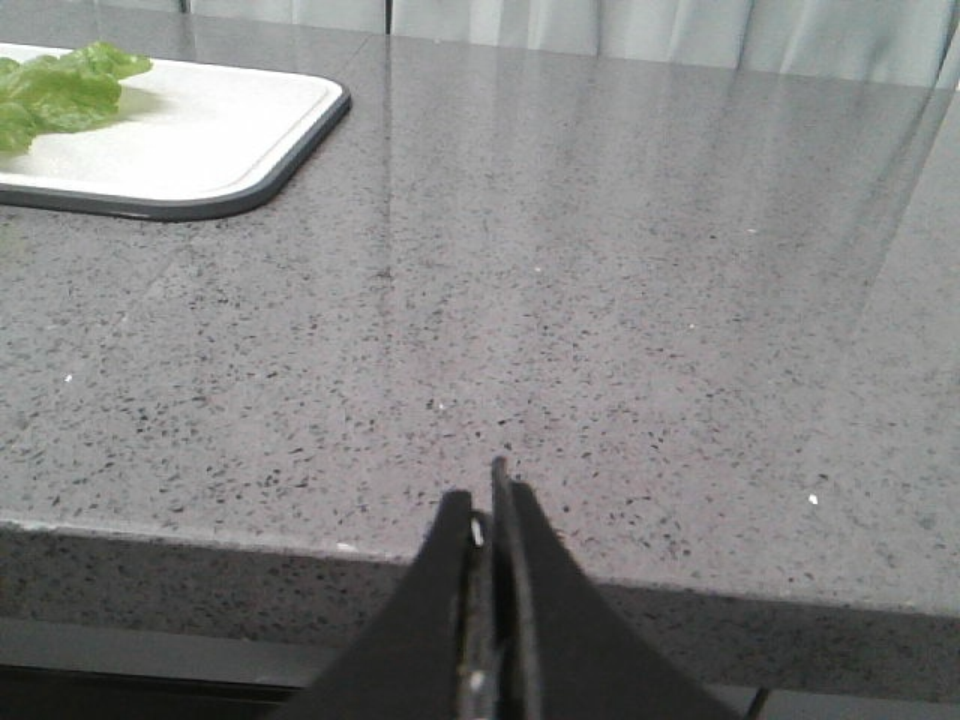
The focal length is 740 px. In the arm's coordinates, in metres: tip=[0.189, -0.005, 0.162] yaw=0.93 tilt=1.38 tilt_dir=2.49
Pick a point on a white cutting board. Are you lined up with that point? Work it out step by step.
White cutting board: pixel (201, 134)
Where the gripper would land if lowered straight down: below the picture
Offset right in the picture ≈ -0.154 m
Offset up in the picture ≈ 0.324 m
Picture right, in the arm's axes = (cos(yaw), sin(yaw)) = (cos(0.93), sin(0.93)) = (0.598, 0.802)
Picture up, in the arm's axes = (-sin(yaw), cos(yaw)) = (-0.802, 0.598)
Move = offset right × picture right + offset up × picture up = -0.154 × (0.598, 0.802) + 0.324 × (-0.802, 0.598) = (-0.352, 0.070) m
Goal = tip + move = (0.189, -0.005) + (-0.352, 0.070) = (-0.163, 0.065) m
Length of the move = √((-0.352)² + 0.070²) = 0.359 m
Lined up (within 0.02 m)? 0.359 ≥ 0.02, so no
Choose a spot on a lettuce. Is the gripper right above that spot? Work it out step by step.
Lettuce: pixel (68, 93)
Where the gripper would land if lowered straight down: below the picture
Offset right in the picture ≈ -0.224 m
Offset up in the picture ≈ 0.328 m
Picture right, in the arm's axes = (cos(yaw), sin(yaw)) = (cos(0.93), sin(0.93)) = (0.598, 0.802)
Picture up, in the arm's axes = (-sin(yaw), cos(yaw)) = (-0.802, 0.598)
Move = offset right × picture right + offset up × picture up = -0.224 × (0.598, 0.802) + 0.328 × (-0.802, 0.598) = (-0.397, 0.016) m
Goal = tip + move = (0.189, -0.005) + (-0.397, 0.016) = (-0.208, 0.011) m
Length of the move = √((-0.397)² + 0.016²) = 0.397 m
Lined up (within 0.02 m)? 0.397 ≥ 0.02, so no
